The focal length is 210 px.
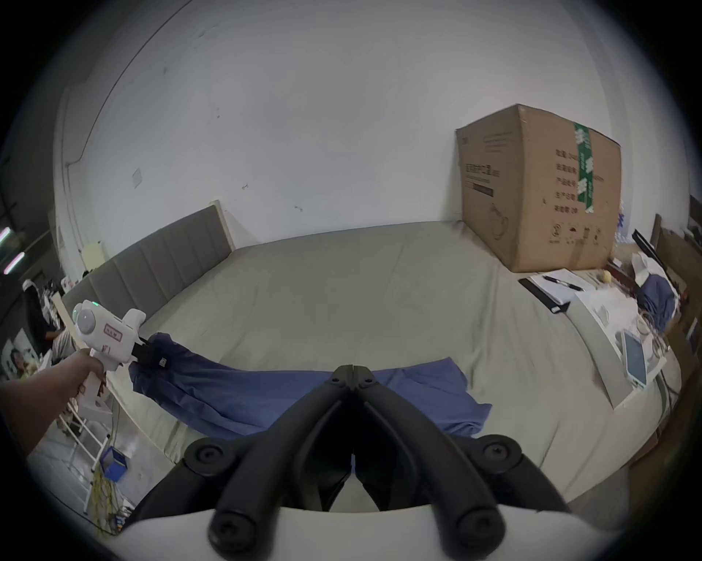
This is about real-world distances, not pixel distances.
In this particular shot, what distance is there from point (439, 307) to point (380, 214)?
2.557 feet

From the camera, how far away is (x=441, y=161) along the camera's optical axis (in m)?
0.90

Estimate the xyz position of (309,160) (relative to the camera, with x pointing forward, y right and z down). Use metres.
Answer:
(1.010, -0.225, -0.661)

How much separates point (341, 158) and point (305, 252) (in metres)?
0.54

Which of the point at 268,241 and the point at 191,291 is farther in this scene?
the point at 268,241

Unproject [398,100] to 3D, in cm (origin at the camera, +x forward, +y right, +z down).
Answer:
(76.6, 24.0, -90.4)

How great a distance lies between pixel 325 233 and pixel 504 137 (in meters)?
0.98

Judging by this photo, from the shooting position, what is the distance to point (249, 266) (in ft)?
3.08

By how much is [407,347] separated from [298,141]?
1.14 m

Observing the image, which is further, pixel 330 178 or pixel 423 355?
pixel 330 178

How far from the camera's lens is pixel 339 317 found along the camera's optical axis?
49.3cm

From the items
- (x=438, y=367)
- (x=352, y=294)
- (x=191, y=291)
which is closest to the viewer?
(x=438, y=367)

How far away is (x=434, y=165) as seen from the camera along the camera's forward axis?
0.92 m

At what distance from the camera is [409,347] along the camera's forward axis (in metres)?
0.38

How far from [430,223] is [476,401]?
0.92 m

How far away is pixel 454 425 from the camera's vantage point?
20.9 centimetres

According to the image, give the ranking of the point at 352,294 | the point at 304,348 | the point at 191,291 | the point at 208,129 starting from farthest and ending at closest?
the point at 208,129, the point at 191,291, the point at 352,294, the point at 304,348

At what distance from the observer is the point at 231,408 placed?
0.27 meters

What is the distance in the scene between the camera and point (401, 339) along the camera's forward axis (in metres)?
0.40

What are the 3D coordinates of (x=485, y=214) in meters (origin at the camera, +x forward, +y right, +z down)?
(0.692, 0.537, -0.263)

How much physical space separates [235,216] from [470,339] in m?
1.47

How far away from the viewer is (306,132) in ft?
3.03

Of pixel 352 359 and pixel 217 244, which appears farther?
pixel 217 244
